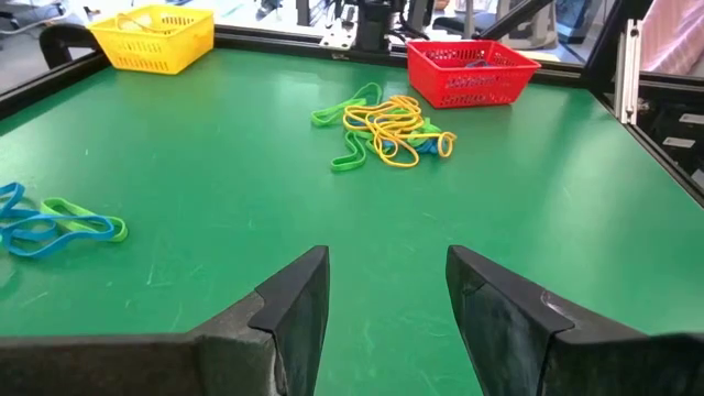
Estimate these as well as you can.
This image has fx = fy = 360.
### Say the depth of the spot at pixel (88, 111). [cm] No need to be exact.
40 cm

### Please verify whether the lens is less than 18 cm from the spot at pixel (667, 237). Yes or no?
no

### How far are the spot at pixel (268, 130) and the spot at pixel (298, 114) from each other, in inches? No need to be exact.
2 in

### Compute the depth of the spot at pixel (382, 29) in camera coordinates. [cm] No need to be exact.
55 cm

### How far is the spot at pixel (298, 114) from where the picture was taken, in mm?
424 mm

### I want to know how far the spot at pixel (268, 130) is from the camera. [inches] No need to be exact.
15 in

